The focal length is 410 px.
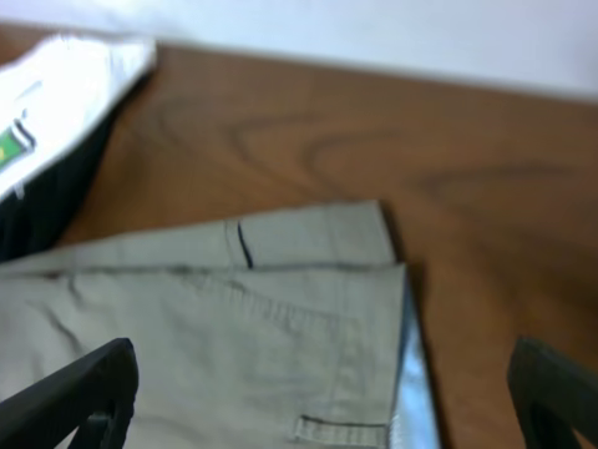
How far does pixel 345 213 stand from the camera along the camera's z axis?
299 mm

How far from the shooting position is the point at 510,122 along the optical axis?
30.0 cm

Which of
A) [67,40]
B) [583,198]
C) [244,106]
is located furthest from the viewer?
[67,40]

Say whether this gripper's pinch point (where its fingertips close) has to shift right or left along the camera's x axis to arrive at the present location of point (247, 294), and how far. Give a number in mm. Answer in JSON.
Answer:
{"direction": "left", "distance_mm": 41}

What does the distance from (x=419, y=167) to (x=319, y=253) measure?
0.342 feet

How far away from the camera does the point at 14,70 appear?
58.4cm

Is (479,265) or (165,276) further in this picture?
(165,276)

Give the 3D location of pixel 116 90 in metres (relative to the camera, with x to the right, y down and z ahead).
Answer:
(-0.212, -0.156, 0.480)

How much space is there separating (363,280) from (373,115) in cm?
15.9

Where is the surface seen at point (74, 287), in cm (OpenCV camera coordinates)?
(-18.6, 5.2, 34.2)

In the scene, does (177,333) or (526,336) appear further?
(177,333)

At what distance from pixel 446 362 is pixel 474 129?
178 mm

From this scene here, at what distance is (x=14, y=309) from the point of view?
0.36 m

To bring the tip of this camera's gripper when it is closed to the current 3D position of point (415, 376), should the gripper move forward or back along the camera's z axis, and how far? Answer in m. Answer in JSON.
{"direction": "forward", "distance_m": 0.139}

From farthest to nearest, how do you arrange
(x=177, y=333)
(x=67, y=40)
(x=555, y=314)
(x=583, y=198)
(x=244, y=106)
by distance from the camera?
(x=67, y=40) > (x=244, y=106) > (x=177, y=333) > (x=583, y=198) > (x=555, y=314)

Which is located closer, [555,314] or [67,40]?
[555,314]

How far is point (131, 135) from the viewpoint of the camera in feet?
1.51

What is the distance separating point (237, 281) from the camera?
30.2cm

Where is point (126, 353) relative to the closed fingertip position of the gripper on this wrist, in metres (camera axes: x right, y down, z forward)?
(-0.043, -0.005, -0.002)

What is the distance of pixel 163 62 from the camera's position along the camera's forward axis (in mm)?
505

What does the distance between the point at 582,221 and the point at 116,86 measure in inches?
19.14

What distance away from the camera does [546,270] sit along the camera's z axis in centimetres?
24.5

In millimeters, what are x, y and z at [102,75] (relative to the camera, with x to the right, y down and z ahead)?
(-240, -183, 504)

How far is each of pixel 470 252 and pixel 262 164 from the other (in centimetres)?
19.6

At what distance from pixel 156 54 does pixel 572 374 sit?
1.831 ft

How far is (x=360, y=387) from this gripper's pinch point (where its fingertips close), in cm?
16.2

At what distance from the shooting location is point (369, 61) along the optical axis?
0.37 meters
